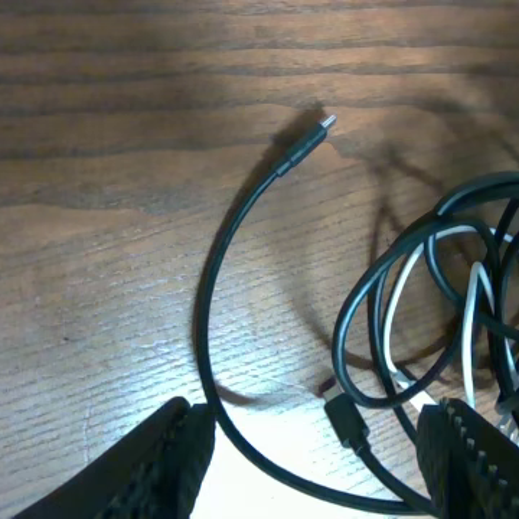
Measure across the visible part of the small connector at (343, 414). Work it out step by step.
Actual size ≈ 2.8 cm
Opposite edges: (330, 388), (360, 448)
Apparent size = sqrt((360 - 330)^2 + (448 - 388)^2) = 67 px
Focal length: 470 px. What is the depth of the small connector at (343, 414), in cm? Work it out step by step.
Distance from the camera = focal length * actual size / apparent size = 470 * 2.8 / 67 = 19.6 cm
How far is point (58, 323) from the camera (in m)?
0.160
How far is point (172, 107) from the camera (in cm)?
16.9
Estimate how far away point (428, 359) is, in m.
0.220
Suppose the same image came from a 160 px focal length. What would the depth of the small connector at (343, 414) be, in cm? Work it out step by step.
Distance from the camera = focal length * actual size / apparent size = 160 * 2.8 / 67 = 6.7 cm
